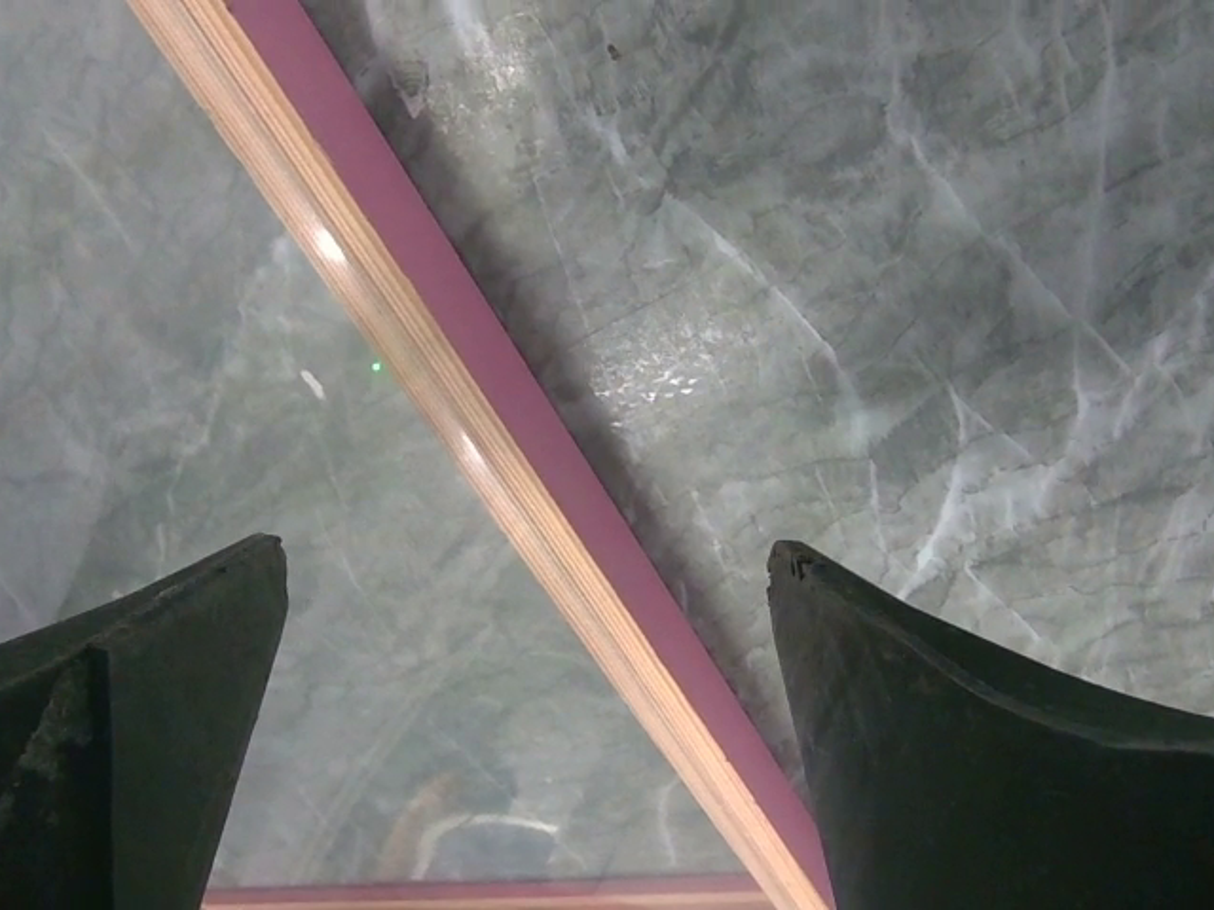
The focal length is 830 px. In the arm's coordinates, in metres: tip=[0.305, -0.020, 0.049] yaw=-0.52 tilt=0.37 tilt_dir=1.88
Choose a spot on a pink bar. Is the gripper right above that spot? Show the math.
Pink bar: pixel (503, 364)
Where the gripper would land: (559, 478)
Offset right in the picture ~ -0.015 m
Offset up in the picture ~ 0.019 m
Picture right, in the arm's axes = (cos(yaw), sin(yaw)) = (cos(-0.52), sin(-0.52)) = (0.868, -0.497)
Picture up, in the arm's axes = (-sin(yaw), cos(yaw)) = (0.497, 0.868)
Move = offset right * picture right + offset up * picture up = -0.015 * (0.868, -0.497) + 0.019 * (0.497, 0.868) = (-0.004, 0.024) m
New position = tip + move = (0.305, -0.020) + (-0.004, 0.024) = (0.301, 0.004) m
Distance to move = sqrt((-0.004)**2 + 0.024**2) = 0.024 m
Lined up (within 0.02 m)? 0.024 >= 0.02, so no
